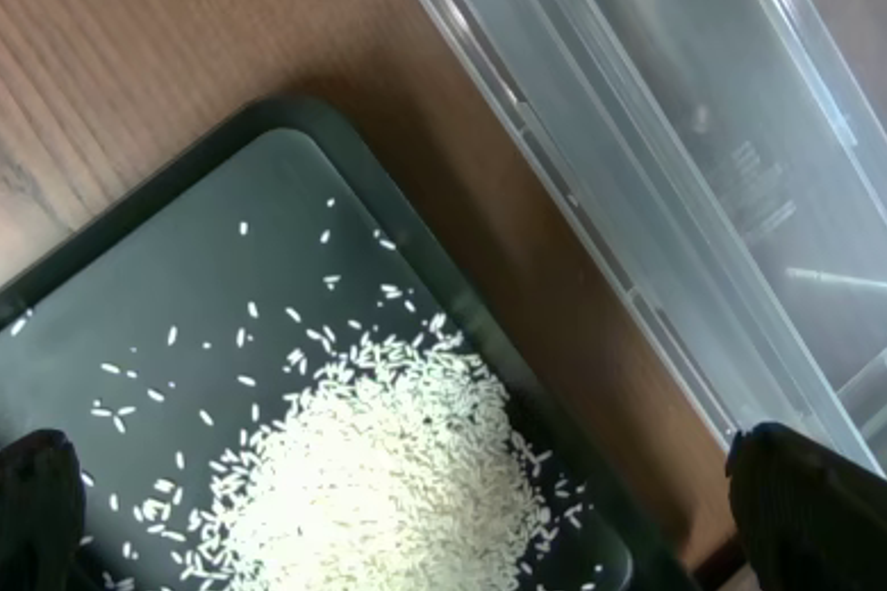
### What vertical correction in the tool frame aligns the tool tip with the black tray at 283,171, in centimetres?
down 4.1

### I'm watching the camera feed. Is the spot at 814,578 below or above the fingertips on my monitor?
below

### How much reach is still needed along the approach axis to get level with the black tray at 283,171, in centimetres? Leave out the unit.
19.0

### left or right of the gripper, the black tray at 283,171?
left

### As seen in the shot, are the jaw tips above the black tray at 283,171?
no

